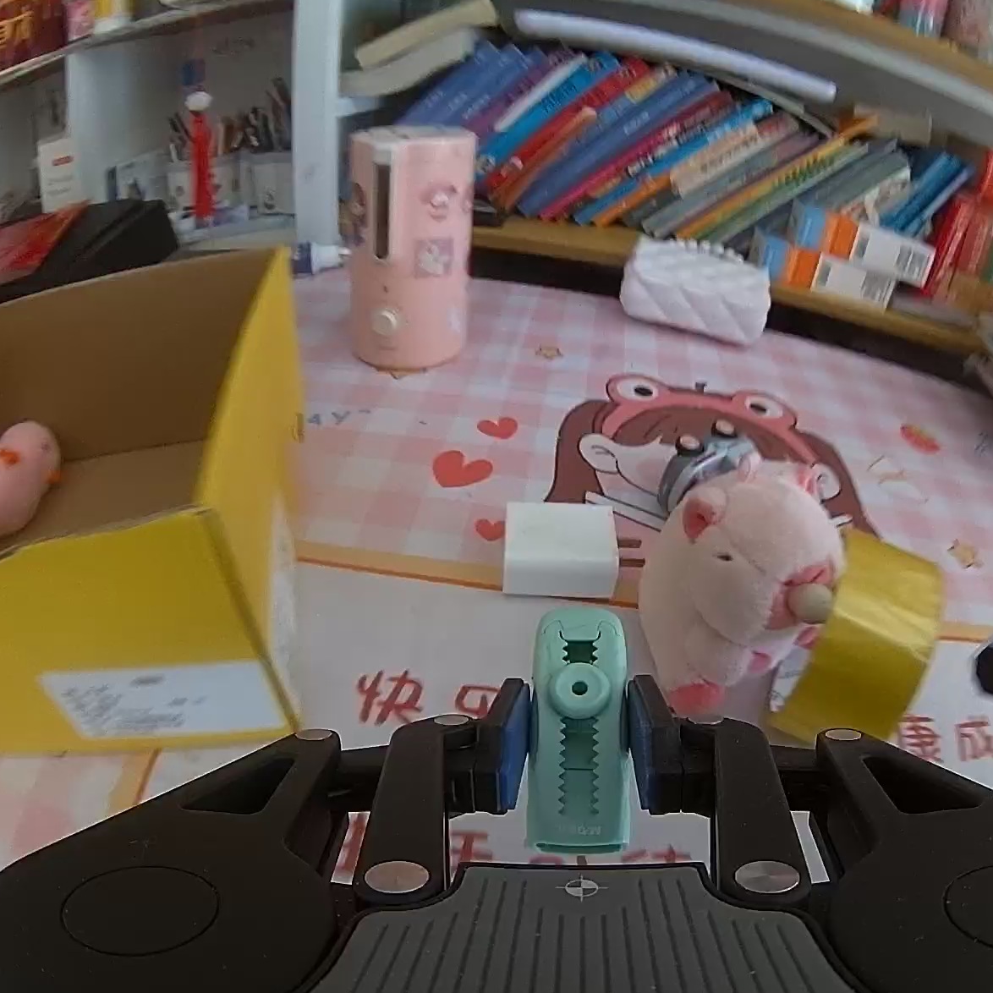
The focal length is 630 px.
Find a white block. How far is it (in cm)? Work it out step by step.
Pixel: (561, 545)
Edges: (505, 547), (617, 553)
Span in pixels = sqrt((617 - 505)**2 + (553 - 547)**2) = 112 px
Real span ~ 4.9 cm
Depth = focal length * real span / span in pixels = 630 * 4.9 / 112 = 27.6 cm
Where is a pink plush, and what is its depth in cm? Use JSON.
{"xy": [743, 568], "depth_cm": 19.3}
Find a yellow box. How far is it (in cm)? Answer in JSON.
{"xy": [138, 618], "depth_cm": 15.0}
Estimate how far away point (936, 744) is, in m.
0.25
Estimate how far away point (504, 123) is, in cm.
51.8
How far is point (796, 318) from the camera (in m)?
0.56
